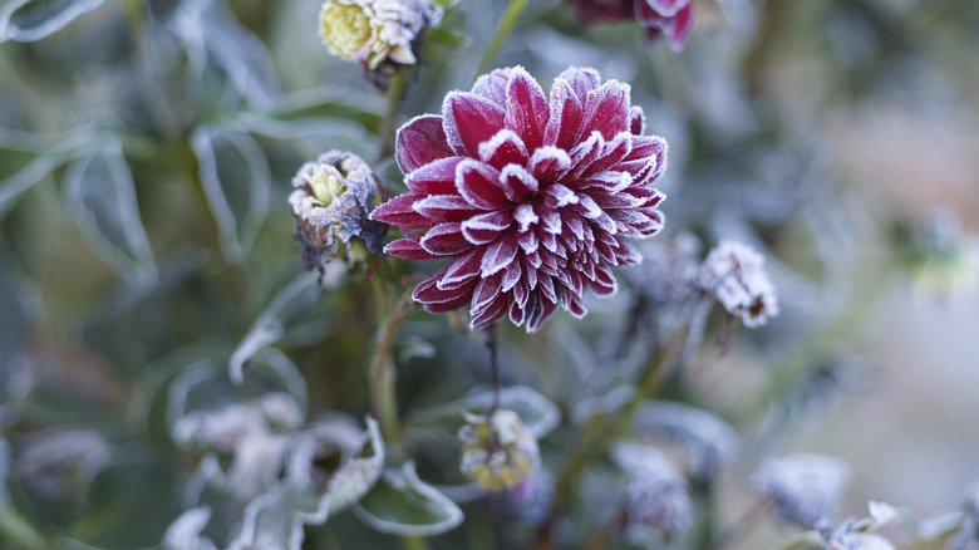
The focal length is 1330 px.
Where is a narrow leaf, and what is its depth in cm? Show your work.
Position in the image: (111, 212)
Edges: (88, 157), (139, 281)
Span in the image = √((139 - 88)² + (281 - 157)²) = 134 px
Physical span ≈ 5.5 cm
Depth = focal length × physical span / span in the image = 1330 × 5.5 / 134 = 54.6 cm
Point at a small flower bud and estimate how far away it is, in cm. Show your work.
Position in the image: (337, 210)
Edges: (325, 271), (335, 151)
Span in the image = √((335 - 325)² + (271 - 151)²) = 120 px
Physical span ≈ 3.6 cm
Depth = focal length × physical span / span in the image = 1330 × 3.6 / 120 = 39.9 cm
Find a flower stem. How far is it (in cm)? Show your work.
Position in the image: (387, 367)
Edges: (384, 283), (384, 440)
Span in the image = 440 - 283 = 157 px
Physical span ≈ 5.4 cm
Depth = focal length × physical span / span in the image = 1330 × 5.4 / 157 = 45.7 cm
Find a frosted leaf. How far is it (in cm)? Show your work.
Position in the image: (508, 399)
Edges: (412, 417), (559, 409)
Span in the image = √((559 - 412)² + (417 - 409)²) = 147 px
Physical span ≈ 5.4 cm
Depth = focal length × physical span / span in the image = 1330 × 5.4 / 147 = 48.9 cm
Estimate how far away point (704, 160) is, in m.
0.728
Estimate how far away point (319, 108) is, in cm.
52.2
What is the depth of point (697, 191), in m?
0.696
